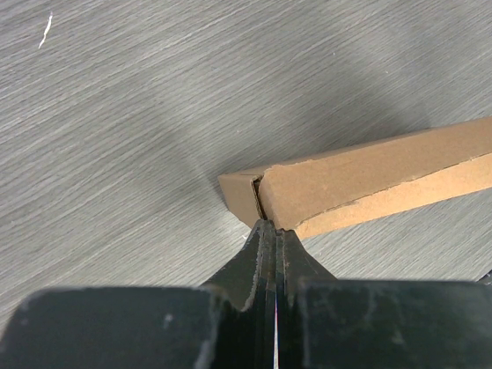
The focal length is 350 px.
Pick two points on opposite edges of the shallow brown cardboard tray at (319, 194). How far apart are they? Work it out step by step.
Actual size ≈ 3.5 cm
Edges: (390, 138), (406, 210)
Apparent size = sqrt((406 - 390)^2 + (210 - 138)^2) = 74 px
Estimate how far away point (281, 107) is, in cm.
28.3
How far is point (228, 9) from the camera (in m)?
0.27
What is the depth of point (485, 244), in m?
0.35
